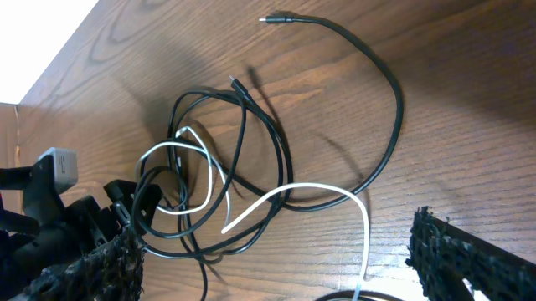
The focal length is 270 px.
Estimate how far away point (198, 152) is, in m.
0.34
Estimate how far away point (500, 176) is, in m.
0.17
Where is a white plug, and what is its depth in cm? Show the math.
Pixel: (65, 167)
Endpoints: (52, 147), (73, 185)
Apparent size = sqrt((73 - 52)^2 + (185 - 147)^2) = 43 px
True size ≈ 4.5 cm
Depth = focal length * true size / apparent size = 270 * 4.5 / 43 = 28.3 cm
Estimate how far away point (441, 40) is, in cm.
19.2
